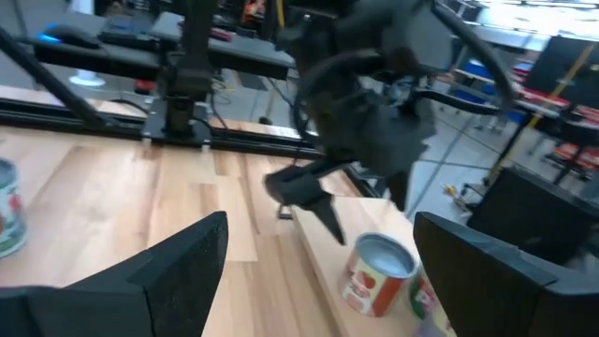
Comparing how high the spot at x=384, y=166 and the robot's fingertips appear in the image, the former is higher.
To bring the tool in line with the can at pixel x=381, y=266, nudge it right.
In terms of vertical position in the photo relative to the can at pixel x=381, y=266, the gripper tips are further up.
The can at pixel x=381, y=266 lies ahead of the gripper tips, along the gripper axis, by 14.6 cm.
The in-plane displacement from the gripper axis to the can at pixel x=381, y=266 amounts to 7.0 cm right and 13.5 cm down.
